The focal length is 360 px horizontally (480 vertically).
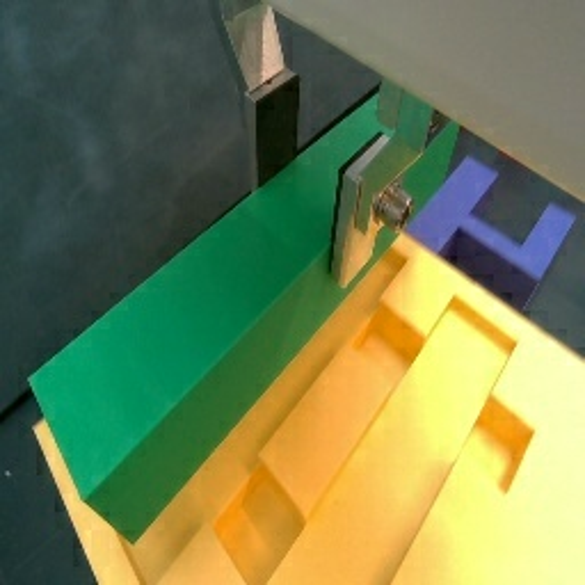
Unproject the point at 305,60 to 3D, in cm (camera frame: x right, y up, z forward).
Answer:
(2.1, 19.1, 38.6)

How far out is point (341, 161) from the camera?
0.15 meters

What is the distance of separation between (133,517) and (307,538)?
0.09 metres

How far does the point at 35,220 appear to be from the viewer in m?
0.27

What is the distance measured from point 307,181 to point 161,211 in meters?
0.21

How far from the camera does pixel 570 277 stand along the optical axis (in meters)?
0.29

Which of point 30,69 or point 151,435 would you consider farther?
point 30,69

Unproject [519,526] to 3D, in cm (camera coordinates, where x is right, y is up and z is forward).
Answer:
(10.5, -7.8, 15.8)

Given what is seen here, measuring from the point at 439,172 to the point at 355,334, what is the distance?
0.09m

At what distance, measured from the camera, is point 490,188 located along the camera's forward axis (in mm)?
310

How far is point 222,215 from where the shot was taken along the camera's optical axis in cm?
34.4

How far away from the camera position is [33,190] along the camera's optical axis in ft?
0.87

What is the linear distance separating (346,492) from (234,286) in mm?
110

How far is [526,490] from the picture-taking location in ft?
0.54

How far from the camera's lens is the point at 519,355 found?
198 millimetres

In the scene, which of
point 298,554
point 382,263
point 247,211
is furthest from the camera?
point 382,263

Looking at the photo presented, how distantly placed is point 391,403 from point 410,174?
0.10 meters

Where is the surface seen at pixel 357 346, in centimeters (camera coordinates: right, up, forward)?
(4.6, -2.5, 22.9)

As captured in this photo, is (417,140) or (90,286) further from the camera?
(90,286)

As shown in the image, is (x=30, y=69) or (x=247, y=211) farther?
(x=30, y=69)

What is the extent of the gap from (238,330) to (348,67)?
1.248 feet

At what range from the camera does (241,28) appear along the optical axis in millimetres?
117

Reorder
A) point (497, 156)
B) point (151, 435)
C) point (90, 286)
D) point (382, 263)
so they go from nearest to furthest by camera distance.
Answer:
point (151, 435), point (382, 263), point (90, 286), point (497, 156)
